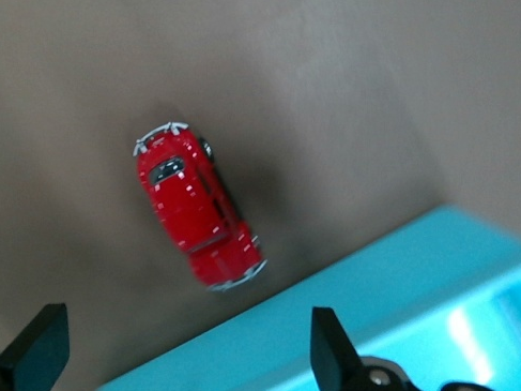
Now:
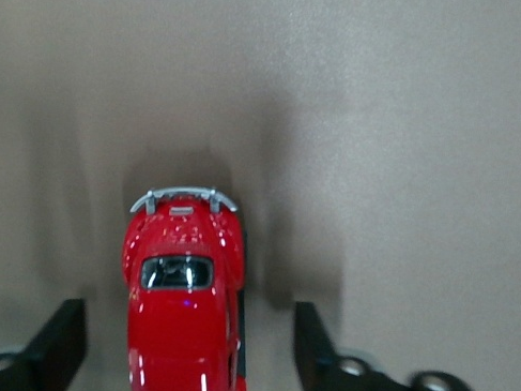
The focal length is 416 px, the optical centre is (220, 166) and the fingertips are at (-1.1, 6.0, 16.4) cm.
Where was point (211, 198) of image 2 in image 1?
[170, 127]
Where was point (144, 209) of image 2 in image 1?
[140, 149]
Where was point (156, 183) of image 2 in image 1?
[140, 135]
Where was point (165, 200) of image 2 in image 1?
[148, 140]
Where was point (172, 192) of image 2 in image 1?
[150, 134]
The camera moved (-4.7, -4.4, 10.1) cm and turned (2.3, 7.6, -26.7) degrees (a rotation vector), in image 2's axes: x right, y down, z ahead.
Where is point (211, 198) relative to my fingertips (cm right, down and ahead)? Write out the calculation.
Same point in image 1: (170, 127)
Lens distortion: small
With the camera's turn undone = (170, 127) rotated by (-2.3, -7.6, 26.7) degrees = (135, 111)
Shift in y = 111 - 198 = -87 px
Pixels from centre = 111 - 166 = -55 px
Depth = (focal length * move down - pixels from centre * move ahead) / shift = (416 * (-4.4) - (-55) * 10.1) / (-87) = (-1830.4 - (-555.5)) / (-87) = -1274.9 / (-87) = 14.7 cm
Right of the camera = (x - centre x) * depth / focal length = (211 - 220) * 14.7 / 416 = -0.3 cm
Down from the camera = (y - centre y) * depth / focal length = (198 - 166) * 14.7 / 416 = 1.1 cm
From the fingertips = (right, down, depth) - fingertips = (-0.3, 1.1, 14.7) - (-1.1, 6.0, 16.4) = (0.8, -4.9, -1.7) cm
Between the fingers? no
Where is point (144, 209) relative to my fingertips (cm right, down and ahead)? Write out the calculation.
Same point in image 1: (140, 149)
Lens distortion: small
With the camera's turn undone = (140, 149) rotated by (-2.3, -7.6, 26.7) degrees = (96, 117)
Shift in y = 117 - 209 = -92 px
Pixels from centre = 117 - 166 = -49 px
Depth = (focal length * move down - pixels from centre * move ahead) / shift = (416 * (-4.4) - (-49) * 10.1) / (-92) = (-1830.4 - (-494.9)) / (-92) = -1335.5 / (-92) = 14.5 cm
Right of the camera = (x - centre x) * depth / focal length = (144 - 220) * 14.5 / 416 = -2.6 cm
Down from the camera = (y - centre y) * depth / focal length = (209 - 166) * 14.5 / 416 = 1.5 cm
From the fingertips = (right, down, depth) - fingertips = (-2.6, 1.5, 14.5) - (-1.1, 6.0, 16.4) = (-1.5, -4.5, -1.9) cm
Between the fingers? no
